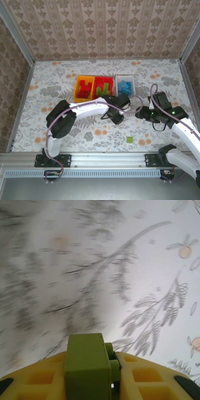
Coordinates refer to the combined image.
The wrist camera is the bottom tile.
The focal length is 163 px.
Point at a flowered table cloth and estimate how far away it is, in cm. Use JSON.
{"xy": [155, 262], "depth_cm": 11.6}
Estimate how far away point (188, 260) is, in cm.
11.7
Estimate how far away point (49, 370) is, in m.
0.070
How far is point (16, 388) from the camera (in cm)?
5.7
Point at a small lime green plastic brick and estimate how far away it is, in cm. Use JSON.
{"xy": [85, 370], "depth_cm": 6.4}
